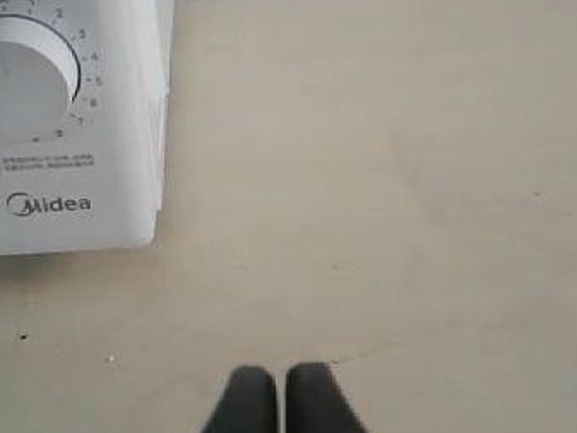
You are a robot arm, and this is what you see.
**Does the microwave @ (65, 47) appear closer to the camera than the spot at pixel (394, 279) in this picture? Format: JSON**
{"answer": true}

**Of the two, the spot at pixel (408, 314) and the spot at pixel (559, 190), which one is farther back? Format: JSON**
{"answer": "spot at pixel (559, 190)"}

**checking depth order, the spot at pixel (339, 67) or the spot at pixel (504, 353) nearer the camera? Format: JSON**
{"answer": "spot at pixel (504, 353)"}

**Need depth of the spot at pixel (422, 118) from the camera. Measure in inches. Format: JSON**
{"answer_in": 20.5}

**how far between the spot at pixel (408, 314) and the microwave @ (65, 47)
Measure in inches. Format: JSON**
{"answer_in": 7.3}

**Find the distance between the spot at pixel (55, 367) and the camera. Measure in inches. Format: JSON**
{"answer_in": 14.2}

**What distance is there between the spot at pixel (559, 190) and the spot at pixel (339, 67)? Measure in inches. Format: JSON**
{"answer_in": 7.3}

